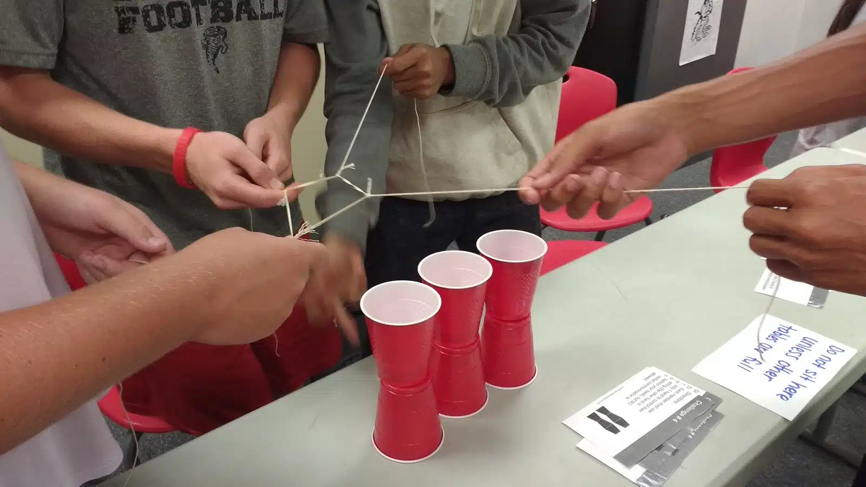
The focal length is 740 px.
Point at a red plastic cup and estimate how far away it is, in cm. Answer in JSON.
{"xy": [401, 329], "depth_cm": 77.3}
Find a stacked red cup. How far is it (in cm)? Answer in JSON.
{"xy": [405, 369], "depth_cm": 80.5}
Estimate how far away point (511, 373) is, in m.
0.95
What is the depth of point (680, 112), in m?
1.11
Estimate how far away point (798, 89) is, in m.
1.06
